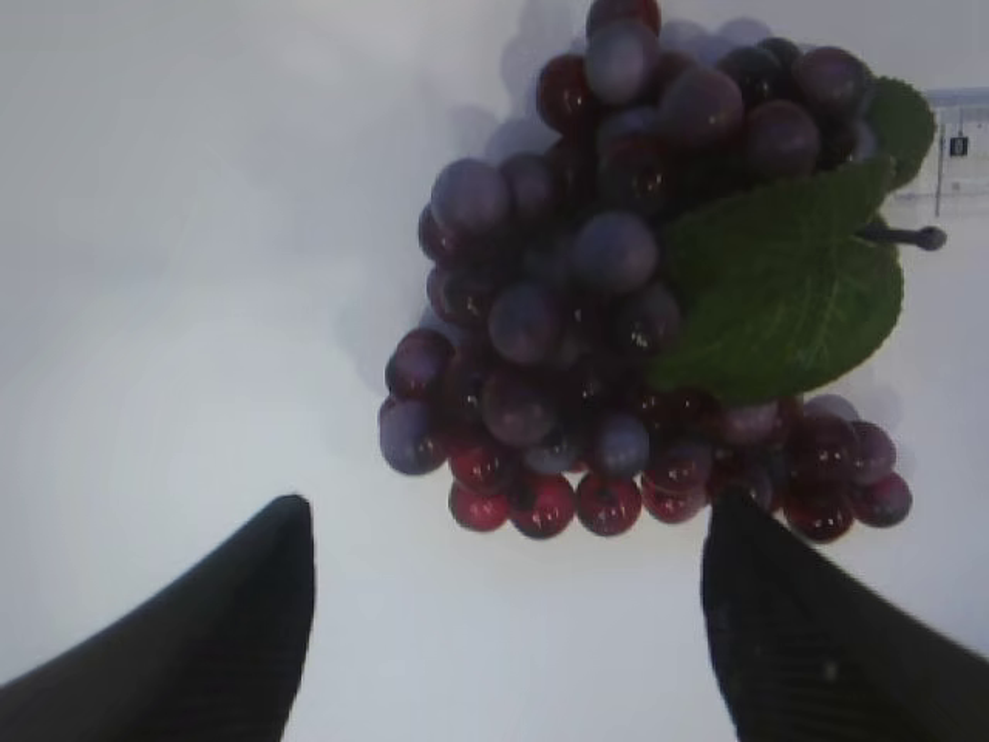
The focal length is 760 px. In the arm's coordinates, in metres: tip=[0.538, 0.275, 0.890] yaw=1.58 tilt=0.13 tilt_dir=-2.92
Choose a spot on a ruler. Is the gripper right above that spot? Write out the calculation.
Ruler: pixel (949, 186)
Spot straight below the gripper: (513, 423)
Gap right in the picture ≈ 0.126 m
Gap up in the picture ≈ 0.052 m
Picture right, in the arm's axes = (cos(yaw), sin(yaw)) = (cos(1.58), sin(1.58)) = (-0.009, 1.000)
Picture up, in the arm's axes = (-sin(yaw), cos(yaw)) = (-1.000, -0.009)
Move = gap right × picture right + gap up × picture up = 0.126 × (-0.009, 1.000) + 0.052 × (-1.000, -0.009) = (-0.053, 0.126) m
Goal = tip + move = (0.538, 0.275) + (-0.053, 0.126) = (0.485, 0.401) m
Distance to move = √((-0.053)² + 0.126²) = 0.137 m
Lined up (within 0.02 m)? 0.137 ≥ 0.02, so no
